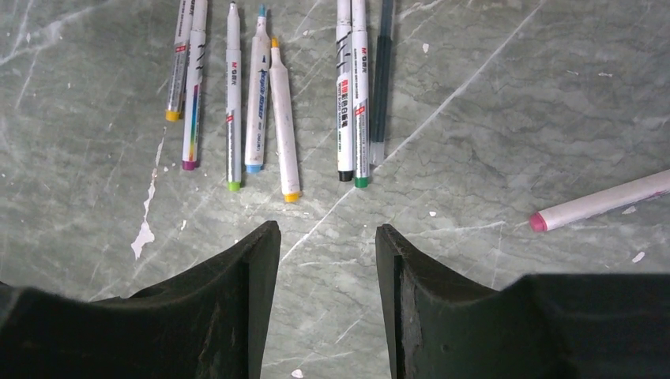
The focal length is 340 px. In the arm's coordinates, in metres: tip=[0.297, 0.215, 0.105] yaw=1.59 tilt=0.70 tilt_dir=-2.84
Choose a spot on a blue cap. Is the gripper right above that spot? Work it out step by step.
Blue cap: at (254, 169)
Spot straight below the gripper: (363, 189)
Offset right in the image: about -0.079 m
Offset up in the image: about 0.011 m
Image right, in the arm's axes = (cos(yaw), sin(yaw)) = (cos(1.59), sin(1.59)) = (-0.019, 1.000)
Image up, in the arm's axes = (-sin(yaw), cos(yaw)) = (-1.000, -0.019)
Move = offset right * image right + offset up * image up = -0.079 * (-0.019, 1.000) + 0.011 * (-1.000, -0.019) = (-0.009, -0.079) m
Target = tip + move = (0.297, 0.215) + (-0.009, -0.079) = (0.288, 0.136) m
Distance to move = sqrt((-0.009)^2 + (-0.079)^2) = 0.080 m
Lined up (within 0.02 m)? 0.080 >= 0.02, so no
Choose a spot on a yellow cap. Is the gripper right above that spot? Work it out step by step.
Yellow cap: at (171, 114)
Spot straight below the gripper: (363, 189)
Offset right in the image: about -0.144 m
Offset up in the image: about 0.050 m
Image right, in the arm's axes = (cos(yaw), sin(yaw)) = (cos(1.59), sin(1.59)) = (-0.019, 1.000)
Image up, in the arm's axes = (-sin(yaw), cos(yaw)) = (-1.000, -0.019)
Move = offset right * image right + offset up * image up = -0.144 * (-0.019, 1.000) + 0.050 * (-1.000, -0.019) = (-0.047, -0.145) m
Target = tip + move = (0.297, 0.215) + (-0.047, -0.145) = (0.250, 0.070) m
Distance to move = sqrt((-0.047)^2 + (-0.145)^2) = 0.152 m
Lined up (within 0.02 m)? 0.152 >= 0.02, so no
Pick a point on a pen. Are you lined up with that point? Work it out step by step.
Pen: at (196, 46)
Spot straight below the gripper: (363, 189)
Offset right in the image: about -0.118 m
Offset up in the image: about 0.096 m
Image right, in the arm's axes = (cos(yaw), sin(yaw)) = (cos(1.59), sin(1.59)) = (-0.019, 1.000)
Image up, in the arm's axes = (-sin(yaw), cos(yaw)) = (-1.000, -0.019)
Move = offset right * image right + offset up * image up = -0.118 * (-0.019, 1.000) + 0.096 * (-1.000, -0.019) = (-0.094, -0.120) m
Target = tip + move = (0.297, 0.215) + (-0.094, -0.120) = (0.203, 0.095) m
Distance to move = sqrt((-0.094)^2 + (-0.120)^2) = 0.152 m
Lined up (within 0.02 m)? 0.152 >= 0.02, so no
